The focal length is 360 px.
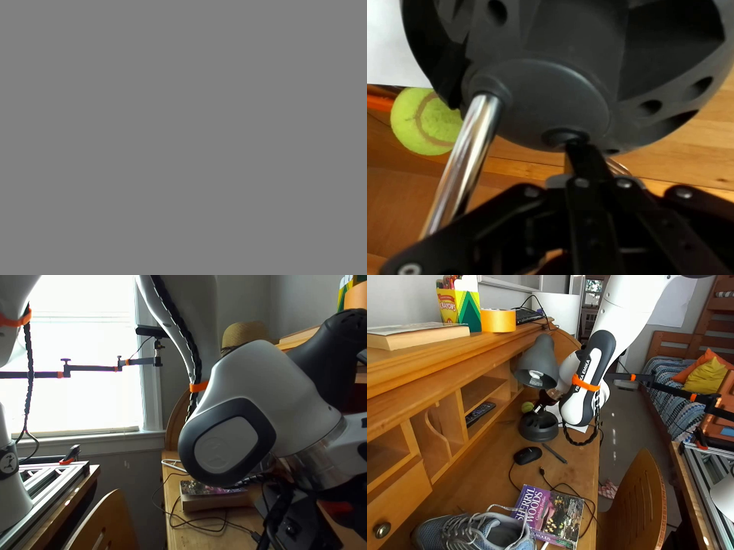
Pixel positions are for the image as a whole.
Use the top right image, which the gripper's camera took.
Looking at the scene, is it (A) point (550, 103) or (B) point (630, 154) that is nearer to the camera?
(A) point (550, 103)

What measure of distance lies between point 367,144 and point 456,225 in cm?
35.7

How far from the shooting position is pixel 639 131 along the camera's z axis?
0.175 m

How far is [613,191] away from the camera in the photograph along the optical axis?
0.125 meters

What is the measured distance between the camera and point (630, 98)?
0.485 feet

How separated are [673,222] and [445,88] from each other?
113 millimetres

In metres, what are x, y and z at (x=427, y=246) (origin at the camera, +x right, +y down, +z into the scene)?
(-0.032, 0.028, 0.091)

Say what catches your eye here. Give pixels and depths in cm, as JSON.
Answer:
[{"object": "tennis ball", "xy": [426, 120], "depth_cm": 26.3}, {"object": "small round black button", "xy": [562, 137], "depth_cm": 16.1}]

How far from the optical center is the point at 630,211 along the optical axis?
0.361 ft

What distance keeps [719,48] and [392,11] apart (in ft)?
0.656

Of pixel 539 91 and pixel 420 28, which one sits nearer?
pixel 539 91

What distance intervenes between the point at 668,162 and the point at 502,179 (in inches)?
6.60

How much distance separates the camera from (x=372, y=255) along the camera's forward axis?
0.777ft

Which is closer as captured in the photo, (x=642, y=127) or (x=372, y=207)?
(x=642, y=127)

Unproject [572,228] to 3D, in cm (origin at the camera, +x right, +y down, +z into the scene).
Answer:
(0.6, 2.4, 9.6)

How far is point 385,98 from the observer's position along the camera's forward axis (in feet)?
1.074

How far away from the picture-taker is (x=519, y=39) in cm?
12.6

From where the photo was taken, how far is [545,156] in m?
0.367
